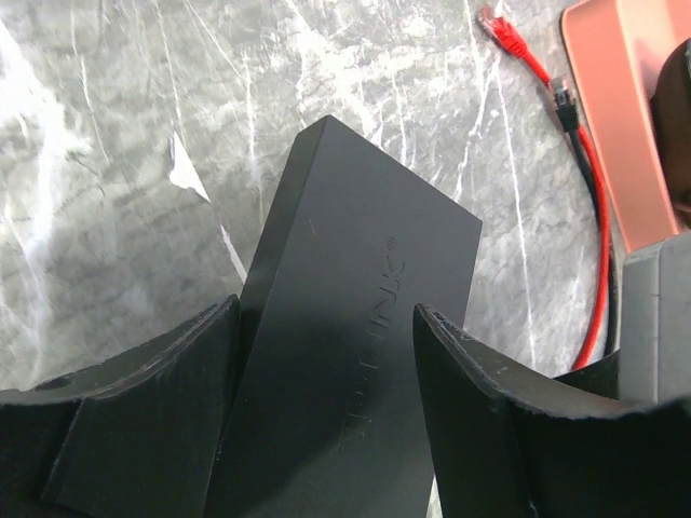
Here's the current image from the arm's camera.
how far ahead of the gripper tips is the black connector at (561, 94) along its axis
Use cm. 21.3
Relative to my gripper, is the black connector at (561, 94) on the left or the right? right
